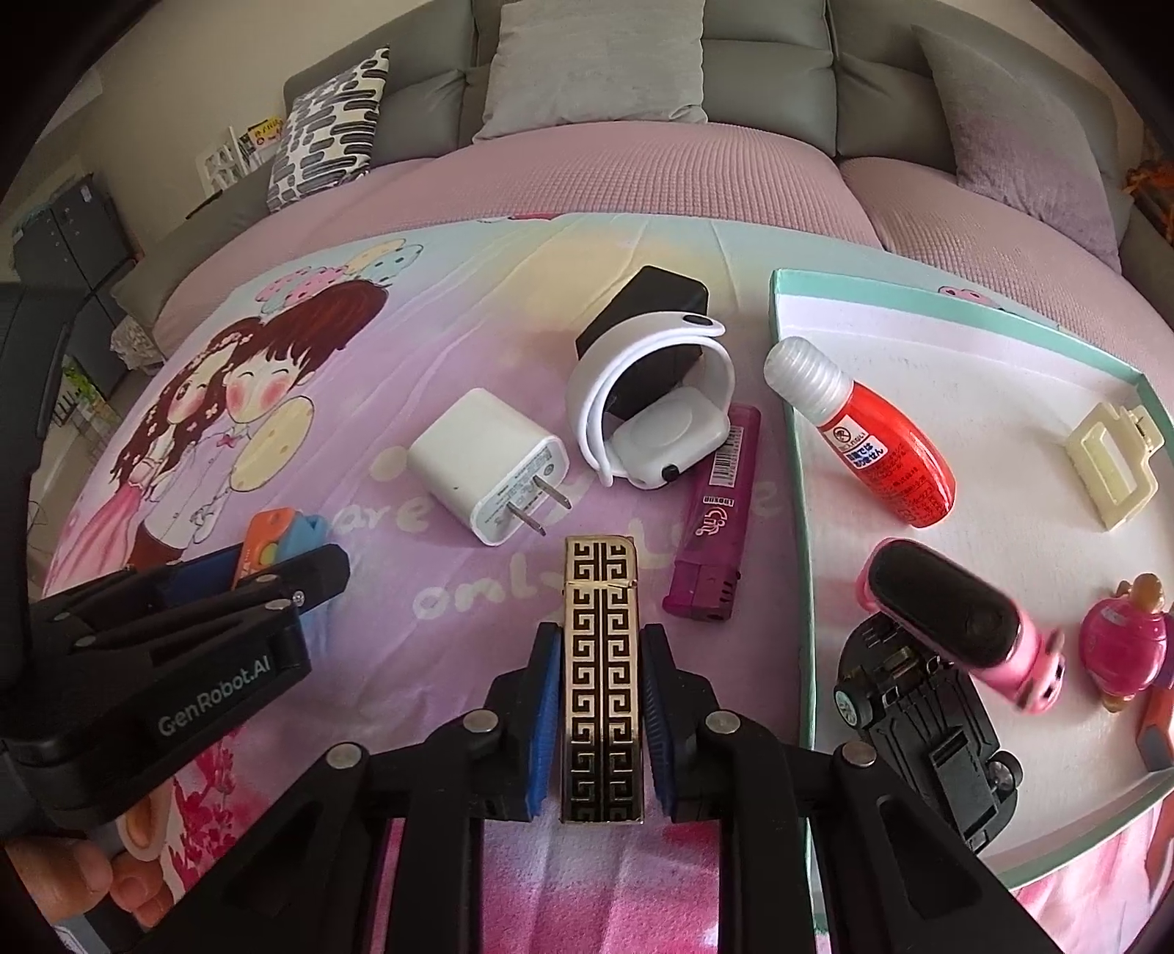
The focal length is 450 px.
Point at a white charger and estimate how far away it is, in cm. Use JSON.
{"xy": [489, 463], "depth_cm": 14.1}
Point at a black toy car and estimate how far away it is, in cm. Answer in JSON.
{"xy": [925, 720], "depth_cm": 7.7}
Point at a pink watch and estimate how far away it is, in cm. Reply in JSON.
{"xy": [962, 617], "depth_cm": 7.0}
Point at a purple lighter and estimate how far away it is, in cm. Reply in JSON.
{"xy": [716, 507], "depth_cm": 13.6}
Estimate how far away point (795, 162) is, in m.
0.382
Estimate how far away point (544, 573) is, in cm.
14.4
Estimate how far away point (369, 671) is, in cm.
13.2
